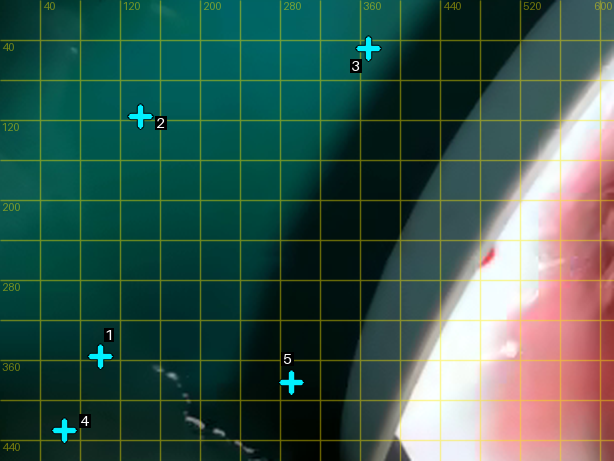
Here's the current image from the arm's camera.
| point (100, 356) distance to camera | 7.7 centimeters. |
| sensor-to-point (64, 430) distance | 8.0 centimeters. |
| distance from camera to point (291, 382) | 9.0 centimeters. |
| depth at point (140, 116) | 6.6 centimeters. |
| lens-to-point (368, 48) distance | 7.1 centimeters. |
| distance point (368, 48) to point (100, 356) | 4.7 centimeters. |
